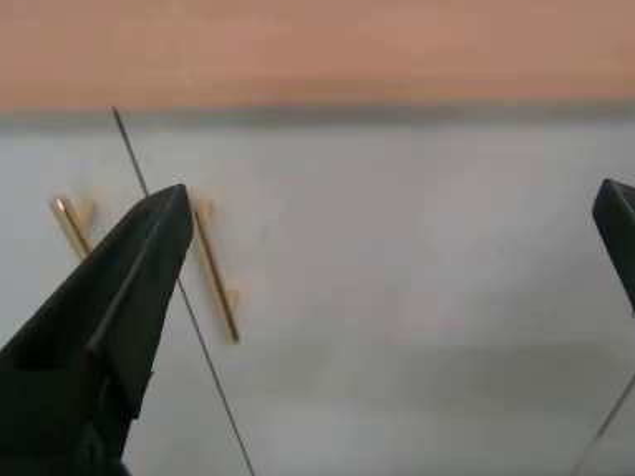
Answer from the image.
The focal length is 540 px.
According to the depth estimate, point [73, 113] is 0.30 metres from the camera.
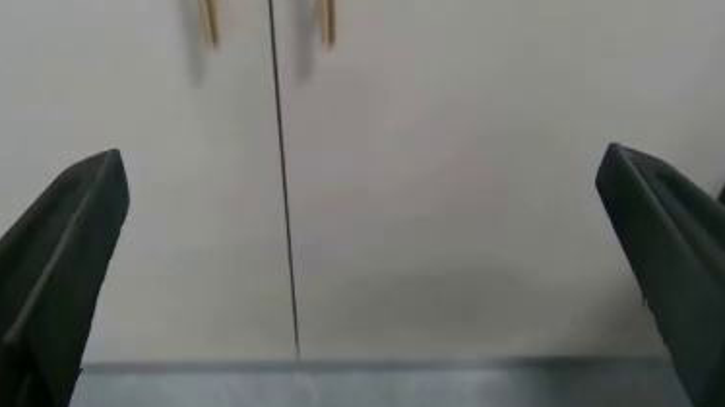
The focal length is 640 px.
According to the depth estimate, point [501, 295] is 0.74 metres from the camera.
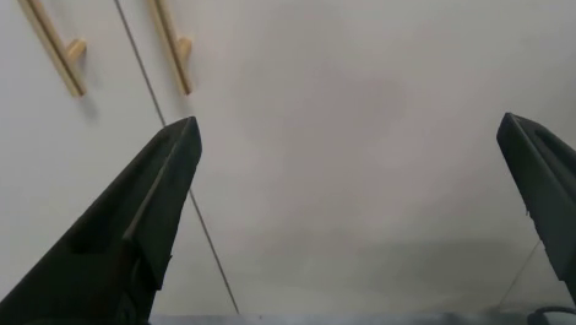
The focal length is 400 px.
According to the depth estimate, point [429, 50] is 0.28 metres from the camera.
